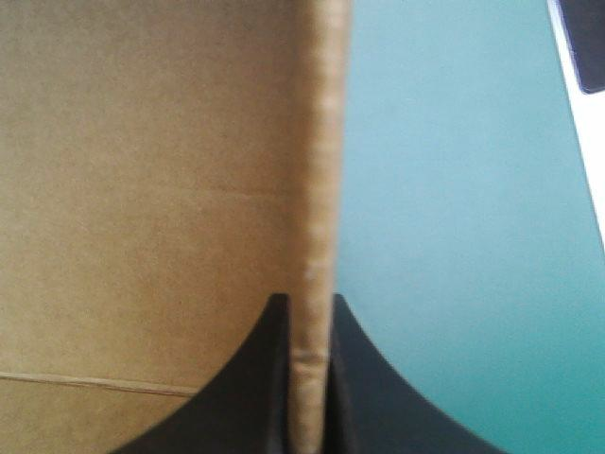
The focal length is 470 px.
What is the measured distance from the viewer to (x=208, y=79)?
172 millimetres

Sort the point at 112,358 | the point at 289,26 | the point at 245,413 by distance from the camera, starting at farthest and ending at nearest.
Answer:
the point at 112,358, the point at 289,26, the point at 245,413

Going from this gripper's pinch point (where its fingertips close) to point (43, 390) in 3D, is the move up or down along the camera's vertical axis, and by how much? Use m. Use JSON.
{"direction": "down", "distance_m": 0.046}

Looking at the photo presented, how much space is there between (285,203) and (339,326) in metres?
0.087

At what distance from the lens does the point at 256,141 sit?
177 millimetres

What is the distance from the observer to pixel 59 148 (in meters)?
0.180

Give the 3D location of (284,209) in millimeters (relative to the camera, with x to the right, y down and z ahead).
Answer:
(-7, 2, 182)

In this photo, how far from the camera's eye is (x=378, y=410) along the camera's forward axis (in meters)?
0.071

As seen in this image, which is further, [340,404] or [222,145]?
[222,145]

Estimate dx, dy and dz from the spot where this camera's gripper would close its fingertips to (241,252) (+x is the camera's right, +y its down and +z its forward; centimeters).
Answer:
(-2.5, -1.3, 6.4)

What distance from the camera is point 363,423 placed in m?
0.067

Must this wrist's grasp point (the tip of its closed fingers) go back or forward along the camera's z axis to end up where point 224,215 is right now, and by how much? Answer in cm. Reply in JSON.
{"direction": "forward", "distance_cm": 6.0}

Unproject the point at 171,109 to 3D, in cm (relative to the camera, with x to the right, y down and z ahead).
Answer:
(-4.8, -3.6, 17.5)

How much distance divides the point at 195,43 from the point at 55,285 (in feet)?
0.368

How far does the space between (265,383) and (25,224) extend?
15.1 cm

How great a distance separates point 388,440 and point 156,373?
0.158 metres

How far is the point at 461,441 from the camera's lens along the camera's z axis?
0.204 feet

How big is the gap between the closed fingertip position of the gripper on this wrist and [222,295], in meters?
0.076

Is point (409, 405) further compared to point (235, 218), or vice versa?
point (235, 218)

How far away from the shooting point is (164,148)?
0.583ft

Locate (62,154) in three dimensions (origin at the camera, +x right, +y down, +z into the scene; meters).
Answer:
(-0.091, -0.019, 0.180)

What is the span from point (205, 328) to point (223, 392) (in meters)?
0.123

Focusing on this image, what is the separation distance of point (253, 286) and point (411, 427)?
12.8 centimetres

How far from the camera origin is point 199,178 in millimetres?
180

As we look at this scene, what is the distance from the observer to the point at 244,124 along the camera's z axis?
0.175 m

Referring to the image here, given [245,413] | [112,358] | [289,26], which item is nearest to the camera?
[245,413]

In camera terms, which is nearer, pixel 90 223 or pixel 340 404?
pixel 340 404
